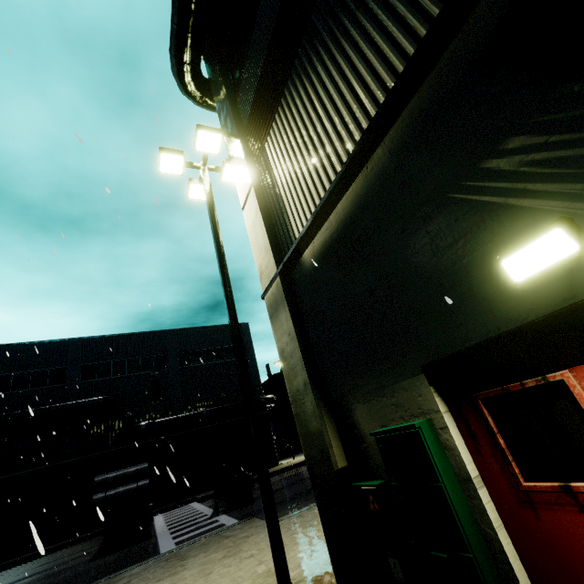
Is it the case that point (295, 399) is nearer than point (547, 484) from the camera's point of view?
No

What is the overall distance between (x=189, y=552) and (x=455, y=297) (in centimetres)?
1027

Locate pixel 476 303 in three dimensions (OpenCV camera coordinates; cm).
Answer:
(163, 10, 258)

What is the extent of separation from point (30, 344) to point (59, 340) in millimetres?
1996

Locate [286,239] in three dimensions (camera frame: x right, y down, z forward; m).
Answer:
(-0.10, -1.04, 5.76)

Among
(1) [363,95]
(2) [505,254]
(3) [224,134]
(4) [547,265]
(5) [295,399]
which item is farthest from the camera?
(3) [224,134]

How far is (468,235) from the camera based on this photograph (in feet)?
8.60

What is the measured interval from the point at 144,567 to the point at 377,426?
916 centimetres

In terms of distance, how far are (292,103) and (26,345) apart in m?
31.0

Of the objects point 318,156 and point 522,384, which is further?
point 318,156

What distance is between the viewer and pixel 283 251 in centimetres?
592

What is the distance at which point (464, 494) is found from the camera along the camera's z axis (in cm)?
275

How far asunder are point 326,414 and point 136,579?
7.48 metres

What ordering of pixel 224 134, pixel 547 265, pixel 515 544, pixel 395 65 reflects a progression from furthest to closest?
1. pixel 224 134
2. pixel 395 65
3. pixel 515 544
4. pixel 547 265

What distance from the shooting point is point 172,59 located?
9.34 meters

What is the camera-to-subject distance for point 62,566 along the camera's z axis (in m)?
13.2

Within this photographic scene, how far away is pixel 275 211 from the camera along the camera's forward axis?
6.20m

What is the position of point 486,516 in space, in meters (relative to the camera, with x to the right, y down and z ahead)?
(1.72, 1.97, 2.57)

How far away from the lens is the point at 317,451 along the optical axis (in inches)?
183

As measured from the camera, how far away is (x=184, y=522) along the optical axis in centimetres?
1484

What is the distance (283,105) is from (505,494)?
6.56 m

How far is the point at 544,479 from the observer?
2301mm

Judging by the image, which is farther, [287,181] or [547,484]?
[287,181]
